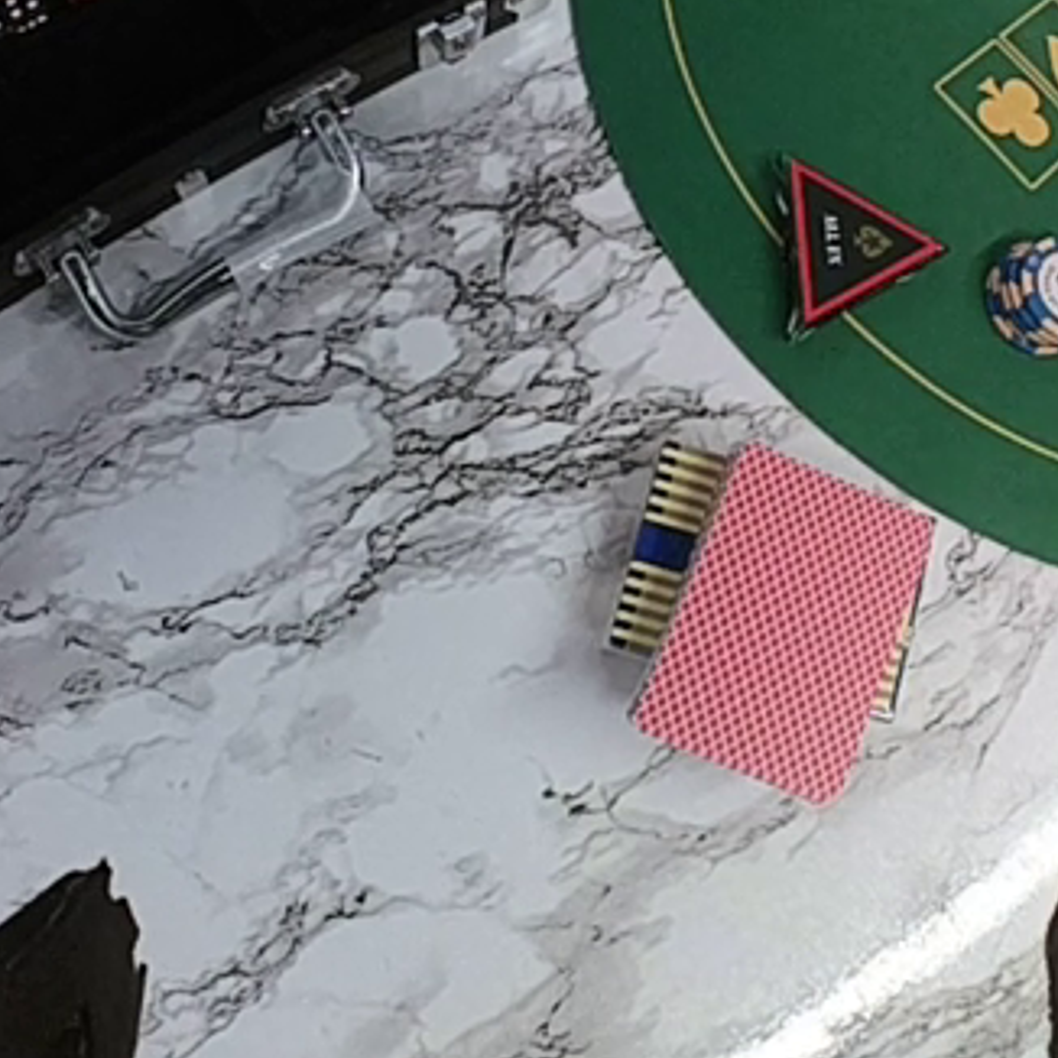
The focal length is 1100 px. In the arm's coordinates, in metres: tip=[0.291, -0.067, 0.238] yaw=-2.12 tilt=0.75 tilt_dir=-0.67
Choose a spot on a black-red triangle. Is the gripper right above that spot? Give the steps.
Black-red triangle: pixel (851, 248)
Spot straight below the gripper: (509, 790)
Error right in the picture ~ 0.116 m
Error up in the picture ~ 0.174 m
Picture right, in the arm's axes = (cos(yaw), sin(yaw)) = (cos(-2.12), sin(-2.12)) = (-0.522, -0.853)
Picture up, in the arm's axes = (-sin(yaw), cos(yaw)) = (0.853, -0.522)
Move = error right * picture right + error up * picture up = 0.116 * (-0.522, -0.853) + 0.174 * (0.853, -0.522) = (0.088, -0.190) m
New position = tip + move = (0.291, -0.067) + (0.088, -0.190) = (0.379, -0.257) m
Distance to move = sqrt(0.088**2 + (-0.190)**2) = 0.209 m
Lined up (within 0.02 m)? 0.209 >= 0.02, so no
